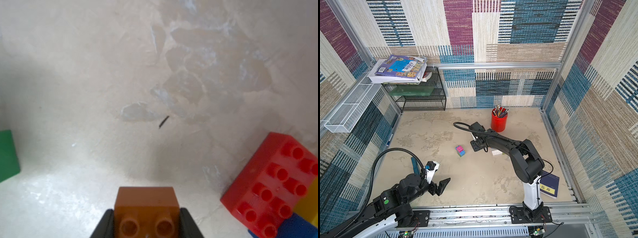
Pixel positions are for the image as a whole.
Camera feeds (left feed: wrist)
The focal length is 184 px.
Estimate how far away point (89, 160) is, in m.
0.14
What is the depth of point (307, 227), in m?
0.11
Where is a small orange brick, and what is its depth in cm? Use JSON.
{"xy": [146, 235], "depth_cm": 8.5}
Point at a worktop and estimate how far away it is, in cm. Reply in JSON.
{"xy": [86, 69], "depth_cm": 13.8}
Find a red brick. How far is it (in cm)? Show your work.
Pixel: (270, 182)
Endpoints: (243, 224), (301, 145)
Size in pixels = sqrt((301 - 243)**2 + (224 - 145)**2) = 98 px
Real size ~ 6.2 cm
Depth = focal length * real size / size in pixels = 184 * 6.2 / 98 = 11.6 cm
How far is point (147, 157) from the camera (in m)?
0.14
